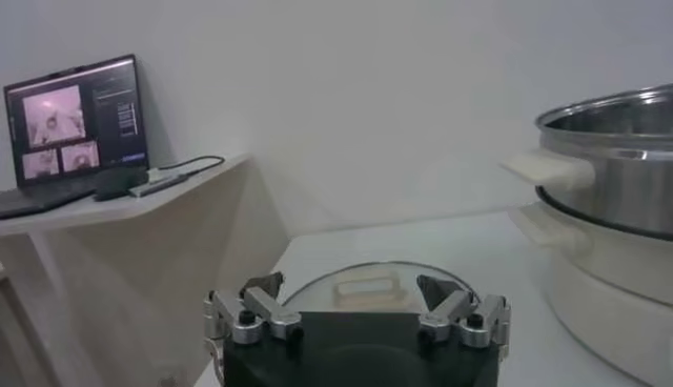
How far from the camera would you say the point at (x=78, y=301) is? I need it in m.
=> 0.998
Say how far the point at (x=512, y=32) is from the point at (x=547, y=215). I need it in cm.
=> 42.6
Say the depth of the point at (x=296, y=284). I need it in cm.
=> 58.3
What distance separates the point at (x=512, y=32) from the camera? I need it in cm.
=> 60.9
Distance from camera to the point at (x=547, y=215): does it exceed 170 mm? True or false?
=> true
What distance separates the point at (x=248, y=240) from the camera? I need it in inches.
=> 32.6
